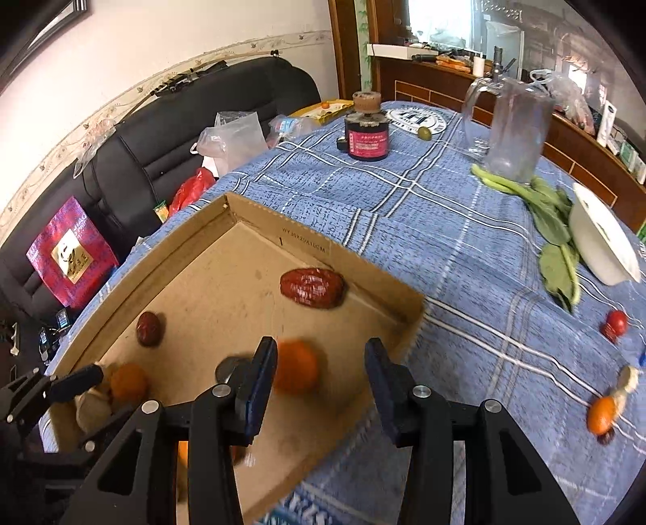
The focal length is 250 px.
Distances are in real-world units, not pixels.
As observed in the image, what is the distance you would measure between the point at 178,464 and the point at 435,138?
50.1cm

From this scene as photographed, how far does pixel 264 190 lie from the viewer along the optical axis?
10.14 inches

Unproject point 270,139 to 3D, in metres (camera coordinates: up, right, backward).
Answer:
(0.524, -0.182, -0.816)

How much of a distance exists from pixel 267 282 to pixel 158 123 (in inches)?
37.61

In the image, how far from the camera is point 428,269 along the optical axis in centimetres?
18.9

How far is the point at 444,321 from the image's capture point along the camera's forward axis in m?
0.163

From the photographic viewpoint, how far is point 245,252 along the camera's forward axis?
22.0 centimetres

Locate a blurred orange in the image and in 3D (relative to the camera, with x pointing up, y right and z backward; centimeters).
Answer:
(297, 372), at (-5.3, -1.2, -13.3)

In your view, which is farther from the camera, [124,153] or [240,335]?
[124,153]

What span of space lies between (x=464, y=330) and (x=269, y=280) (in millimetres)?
157

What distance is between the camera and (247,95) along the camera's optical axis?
0.811m

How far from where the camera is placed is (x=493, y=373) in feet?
0.440

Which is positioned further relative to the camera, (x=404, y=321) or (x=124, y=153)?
(x=124, y=153)

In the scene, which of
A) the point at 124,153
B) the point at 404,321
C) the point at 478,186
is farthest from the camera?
the point at 124,153

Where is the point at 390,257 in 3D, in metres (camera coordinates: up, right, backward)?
(0.017, 0.059, -0.198)

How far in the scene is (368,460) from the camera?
118 mm

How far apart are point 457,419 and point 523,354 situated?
13.5 centimetres

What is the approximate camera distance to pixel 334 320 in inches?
6.79
